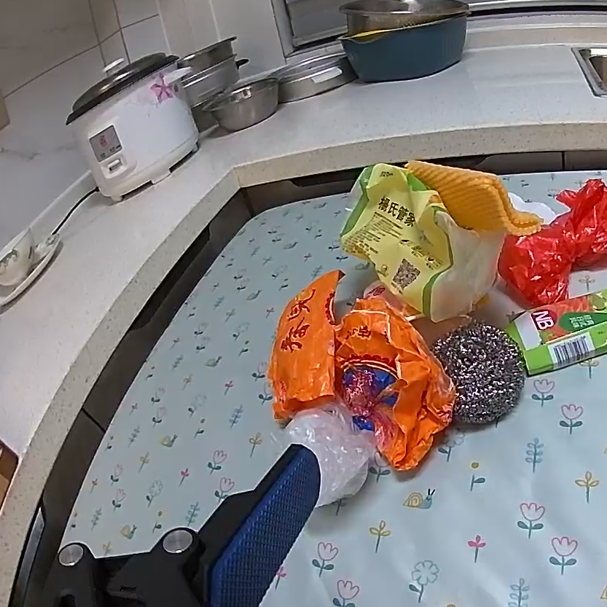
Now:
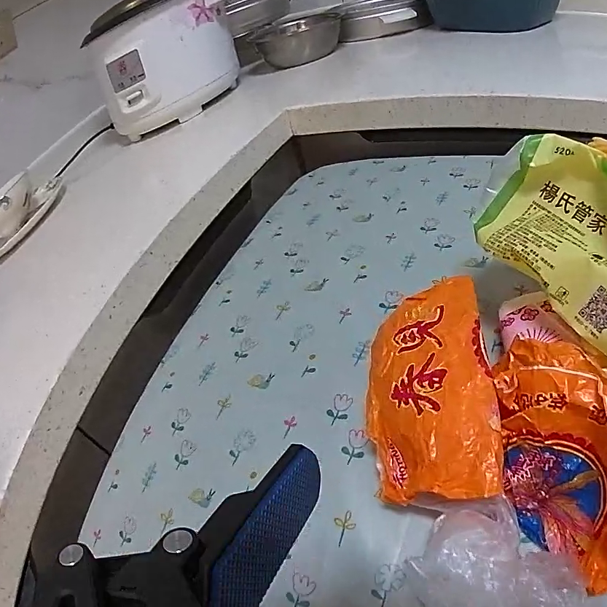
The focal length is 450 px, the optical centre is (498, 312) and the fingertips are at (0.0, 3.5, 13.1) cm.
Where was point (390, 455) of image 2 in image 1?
[279, 387]
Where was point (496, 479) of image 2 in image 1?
[329, 385]
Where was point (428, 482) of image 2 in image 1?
[291, 391]
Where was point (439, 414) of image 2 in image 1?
[300, 350]
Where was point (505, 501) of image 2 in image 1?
[341, 405]
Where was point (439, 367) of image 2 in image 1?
[305, 324]
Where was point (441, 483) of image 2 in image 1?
[298, 391]
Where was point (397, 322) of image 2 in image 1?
[290, 304]
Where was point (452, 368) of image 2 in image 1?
[312, 323]
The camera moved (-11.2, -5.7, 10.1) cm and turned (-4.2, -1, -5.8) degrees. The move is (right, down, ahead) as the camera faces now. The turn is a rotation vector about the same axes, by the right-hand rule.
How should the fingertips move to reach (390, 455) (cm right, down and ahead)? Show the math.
In image 1: (279, 387)
Lens distortion: significant, but it mostly cancels in the depth
Without the rotation = (279, 387) rotated by (4.2, 1, 5.8) degrees = (286, 331)
Shift in y = 331 - 455 = -124 px
Pixels from centre = 331 - 312 = 19 px
Depth = (focal length · move down - pixels from centre · move ahead) / shift = (450 · (-5.7) - 19 · 10.1) / (-124) = (-2565 - 191.9) / (-124) = -2756.9 / (-124) = 22.2 cm
Right of the camera ≈ -5.6 cm
Down from the camera ≈ 7.5 cm
From the fingertips = (right, down, depth) - fingertips = (-5.6, 7.5, 22.2) - (0.0, 3.5, 13.1) = (-5.6, 4.0, 9.1) cm
Between the fingers? no
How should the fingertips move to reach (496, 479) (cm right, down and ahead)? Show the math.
In image 1: (329, 385)
Lens distortion: too large to triangulate
Depth ≈ 18.9 cm
Right of the camera ≈ -0.1 cm
Down from the camera ≈ 7.4 cm
From the fingertips = (right, down, depth) - fingertips = (-0.1, 7.4, 18.9) - (0.0, 3.5, 13.1) = (-0.1, 3.9, 5.8) cm
Between the fingers? no
